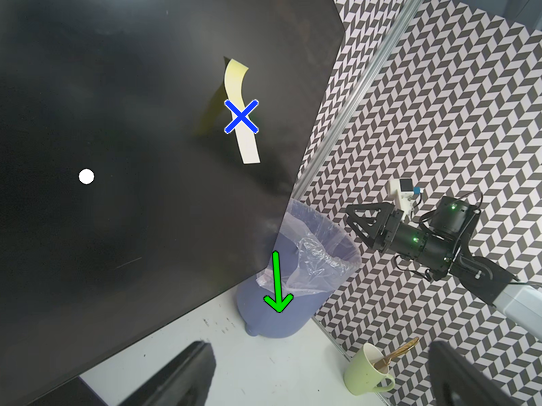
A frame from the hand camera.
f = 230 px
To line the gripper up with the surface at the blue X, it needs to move 2.1 inches left.
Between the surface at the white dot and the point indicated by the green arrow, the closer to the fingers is the surface at the white dot.
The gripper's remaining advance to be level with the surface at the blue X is 5.8 inches.
